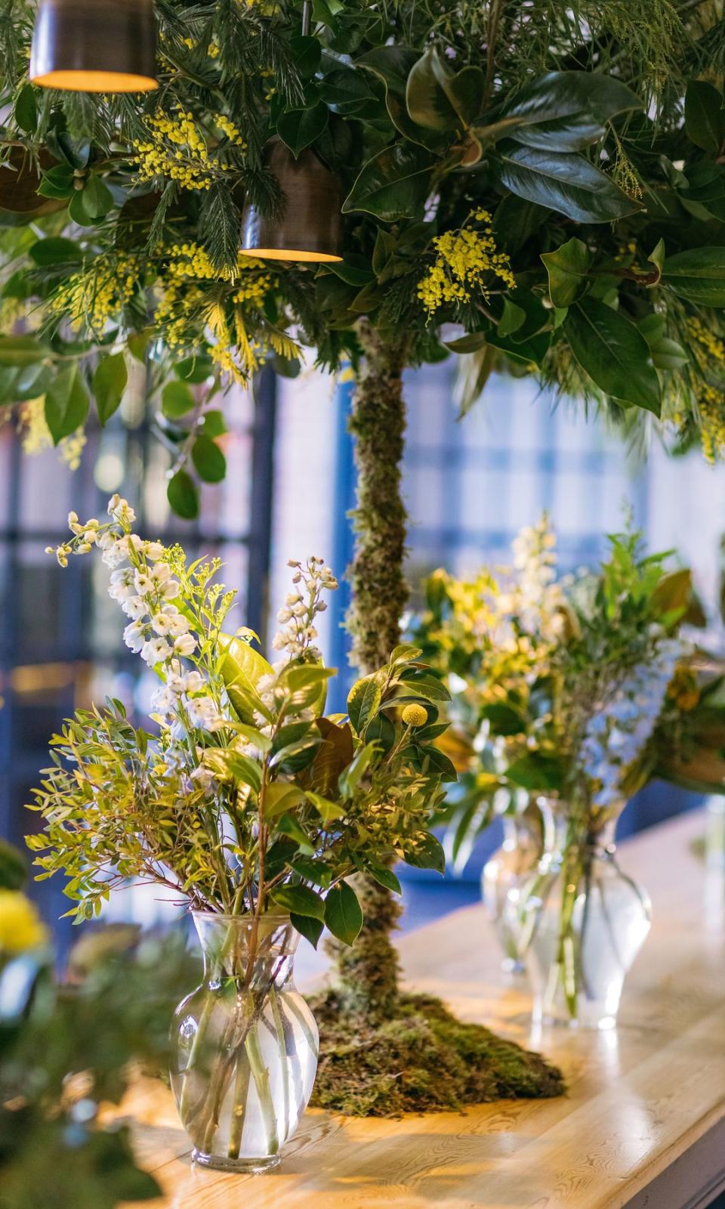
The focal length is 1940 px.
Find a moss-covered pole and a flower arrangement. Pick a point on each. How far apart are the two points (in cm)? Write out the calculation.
Moss-covered pole: pixel (374, 624), depth: about 198.5 cm
Flower arrangement: pixel (241, 810), depth: about 168.0 cm
Difference in the image plane: about 19.7 cm
Depth difference = 198.5 - 168.0 = 30.5 cm
Total distance = sqrt(difference in the image plane^2 + depth difference^2) = sqrt(19.7^2 + 30.5^2) = 36.3 cm
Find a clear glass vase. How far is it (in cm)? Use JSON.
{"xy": [245, 1045], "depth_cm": 165.5}
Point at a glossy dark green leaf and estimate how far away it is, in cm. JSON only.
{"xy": [561, 184], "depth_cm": 161.6}
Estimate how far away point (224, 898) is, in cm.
167.6
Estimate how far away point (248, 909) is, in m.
1.69
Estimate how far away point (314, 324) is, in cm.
187.1
